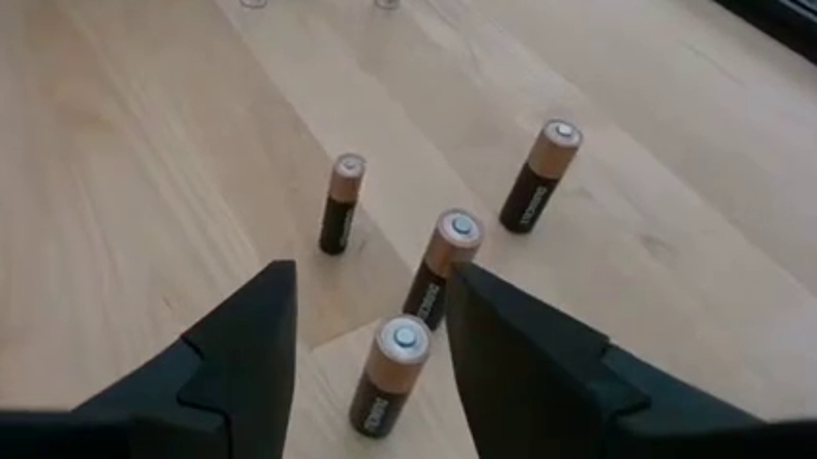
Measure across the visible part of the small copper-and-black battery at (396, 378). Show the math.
Real span ≈ 1.2 cm
Edge pixels: (366, 366), (414, 386)
Apparent span = √((414 - 366)² + (386 - 366)²) = 52 px
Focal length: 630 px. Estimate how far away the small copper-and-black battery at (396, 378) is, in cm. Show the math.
Depth = focal length × real span / apparent span = 630 × 1.2 / 52 = 14.5 cm
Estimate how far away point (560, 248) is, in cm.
23.4
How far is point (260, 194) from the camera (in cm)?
23.5
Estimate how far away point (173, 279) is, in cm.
20.7
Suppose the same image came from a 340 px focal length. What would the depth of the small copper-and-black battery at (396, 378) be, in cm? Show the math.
Depth = focal length × real span / apparent span = 340 × 1.2 / 52 = 7.8 cm
